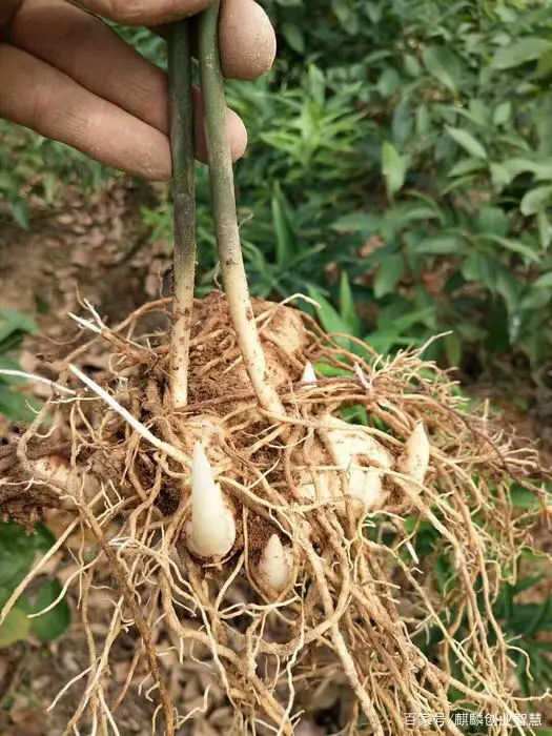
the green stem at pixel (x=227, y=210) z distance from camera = 359 mm
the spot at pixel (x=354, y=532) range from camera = 373 mm
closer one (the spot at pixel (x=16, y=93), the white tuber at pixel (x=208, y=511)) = the white tuber at pixel (x=208, y=511)
